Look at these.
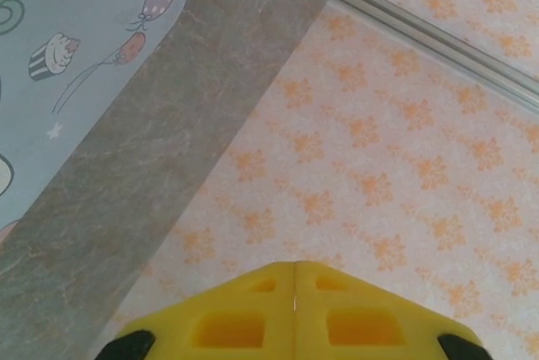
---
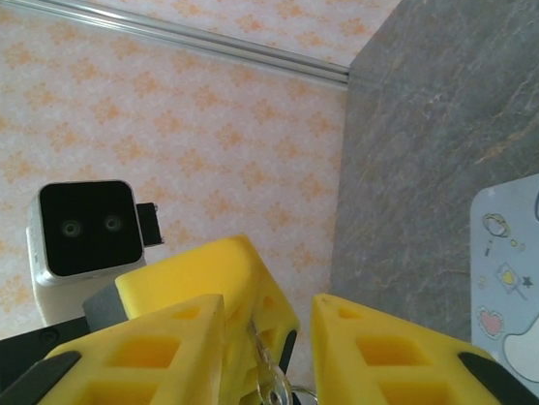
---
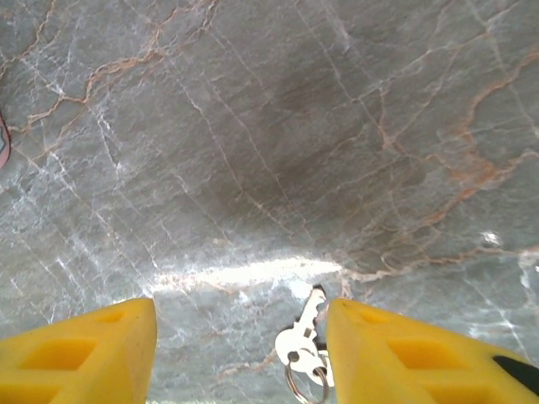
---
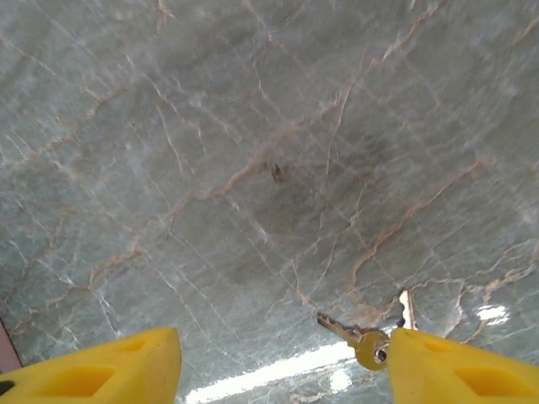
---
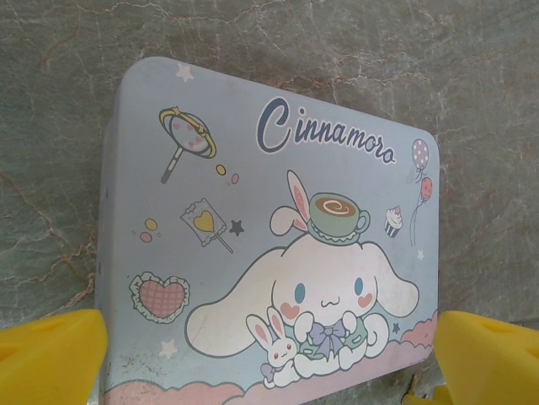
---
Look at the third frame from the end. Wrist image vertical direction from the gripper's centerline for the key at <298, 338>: down
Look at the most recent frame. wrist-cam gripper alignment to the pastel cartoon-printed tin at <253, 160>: left by 0.7 centimetres; up by 3.2 centimetres
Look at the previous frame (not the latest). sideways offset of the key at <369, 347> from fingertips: right by 3.2 centimetres
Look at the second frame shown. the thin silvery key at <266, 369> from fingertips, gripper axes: left by 0.1 centimetres; down by 3.1 centimetres; forward by 0.7 centimetres
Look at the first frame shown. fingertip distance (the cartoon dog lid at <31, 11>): 8.8 centimetres
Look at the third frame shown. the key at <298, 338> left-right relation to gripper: right
